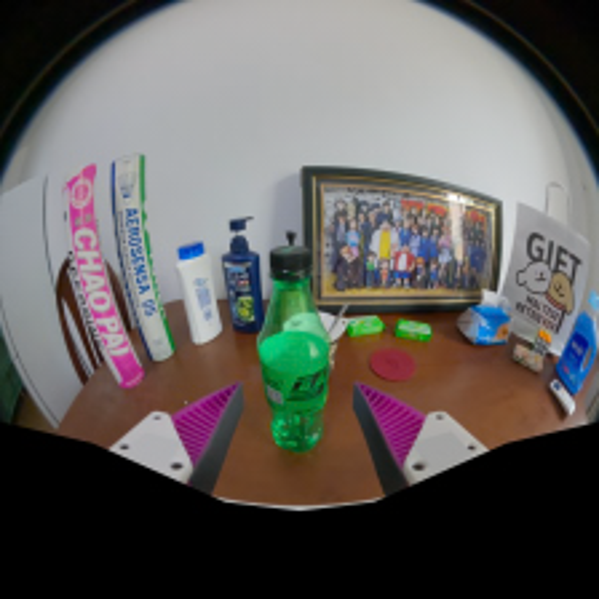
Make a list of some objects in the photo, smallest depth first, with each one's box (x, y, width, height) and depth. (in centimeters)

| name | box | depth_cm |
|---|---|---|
| green plastic bottle | [257, 233, 72, 219] | 18.0 |
| white bottle with blue cap | [176, 241, 46, 104] | 40.7 |
| blue tissue pack | [457, 305, 54, 40] | 40.7 |
| red round coaster | [369, 348, 45, 32] | 40.9 |
| blue bottle | [222, 217, 43, 115] | 43.9 |
| small green packet | [396, 318, 37, 24] | 46.4 |
| small green packet | [348, 316, 37, 21] | 49.2 |
| framed group photo | [302, 166, 201, 147] | 52.8 |

